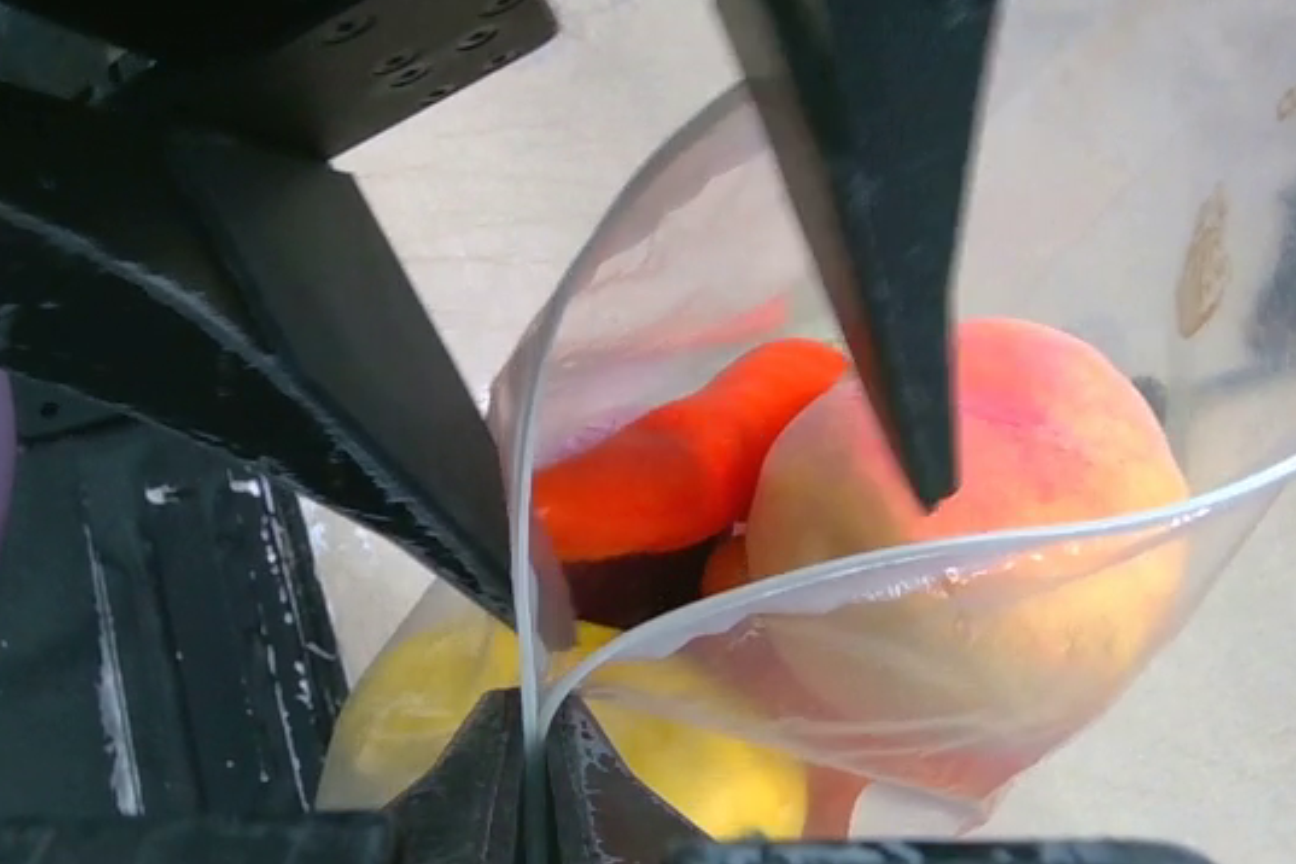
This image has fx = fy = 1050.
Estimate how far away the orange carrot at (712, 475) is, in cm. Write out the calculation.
Physical span ≈ 2.4 cm
Edges: (671, 403), (737, 519)
Span in the image = sqrt((737 - 671)^2 + (519 - 403)^2) = 133 px
Depth = focal length * physical span / span in the image = 1050 * 2.4 / 133 = 18.9 cm
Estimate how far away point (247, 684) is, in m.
0.351
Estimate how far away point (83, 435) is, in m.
0.384
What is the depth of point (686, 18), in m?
0.475
